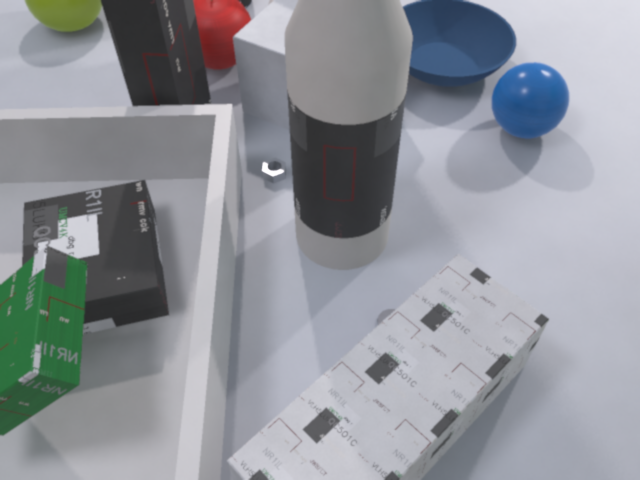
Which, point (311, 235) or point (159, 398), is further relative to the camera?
point (311, 235)

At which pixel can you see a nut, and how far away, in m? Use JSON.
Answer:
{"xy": [272, 166], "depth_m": 0.567}

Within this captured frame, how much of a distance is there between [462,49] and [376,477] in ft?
1.575

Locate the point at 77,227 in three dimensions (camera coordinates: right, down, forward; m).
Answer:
(-0.181, -0.009, 0.477)

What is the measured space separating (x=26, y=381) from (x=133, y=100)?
0.262 metres

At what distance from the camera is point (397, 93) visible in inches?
15.11

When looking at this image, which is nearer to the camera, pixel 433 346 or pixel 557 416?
pixel 433 346

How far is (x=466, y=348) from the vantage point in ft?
1.268

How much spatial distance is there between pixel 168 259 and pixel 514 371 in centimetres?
27.1

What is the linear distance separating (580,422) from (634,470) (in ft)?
0.134

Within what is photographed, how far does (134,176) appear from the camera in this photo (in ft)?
1.825

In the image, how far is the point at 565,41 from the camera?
68.6 cm

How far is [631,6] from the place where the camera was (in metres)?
0.726

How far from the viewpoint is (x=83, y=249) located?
0.465 meters

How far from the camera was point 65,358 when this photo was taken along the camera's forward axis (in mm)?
350

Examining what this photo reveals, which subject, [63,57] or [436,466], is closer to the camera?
[436,466]

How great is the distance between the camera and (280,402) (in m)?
0.434

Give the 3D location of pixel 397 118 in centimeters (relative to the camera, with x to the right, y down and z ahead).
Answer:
(4.9, -7.6, 40.3)
